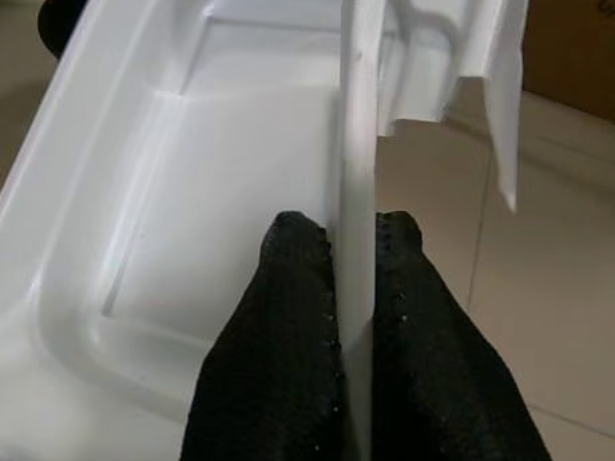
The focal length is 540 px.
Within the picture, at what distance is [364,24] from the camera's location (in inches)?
3.28

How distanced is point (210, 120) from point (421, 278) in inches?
4.01

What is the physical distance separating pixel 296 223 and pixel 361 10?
0.117ft

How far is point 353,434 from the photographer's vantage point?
66 mm

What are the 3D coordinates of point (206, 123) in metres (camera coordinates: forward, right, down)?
(0.154, -0.029, -0.031)

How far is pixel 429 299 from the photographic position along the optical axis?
6.6 centimetres

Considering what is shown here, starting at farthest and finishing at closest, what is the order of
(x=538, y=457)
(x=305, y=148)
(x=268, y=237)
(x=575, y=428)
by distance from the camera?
(x=575, y=428)
(x=305, y=148)
(x=268, y=237)
(x=538, y=457)

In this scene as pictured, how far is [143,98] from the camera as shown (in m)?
0.156

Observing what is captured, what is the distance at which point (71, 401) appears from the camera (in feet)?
0.437

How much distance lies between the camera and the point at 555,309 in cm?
87.2

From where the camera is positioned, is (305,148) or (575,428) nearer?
(305,148)

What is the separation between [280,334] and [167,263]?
0.087m

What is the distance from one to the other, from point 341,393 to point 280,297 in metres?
0.013

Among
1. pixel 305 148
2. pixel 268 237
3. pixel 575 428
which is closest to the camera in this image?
pixel 268 237

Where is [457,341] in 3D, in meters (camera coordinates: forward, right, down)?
(0.062, 0.017, 0.012)

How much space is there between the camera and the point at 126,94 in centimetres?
15.1

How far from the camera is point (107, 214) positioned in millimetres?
149

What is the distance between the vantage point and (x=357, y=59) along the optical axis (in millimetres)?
81

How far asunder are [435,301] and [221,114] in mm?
105

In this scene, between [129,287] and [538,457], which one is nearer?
[538,457]

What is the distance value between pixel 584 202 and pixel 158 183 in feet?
3.232

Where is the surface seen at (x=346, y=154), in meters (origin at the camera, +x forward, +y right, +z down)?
(0.077, 0.006, -0.011)
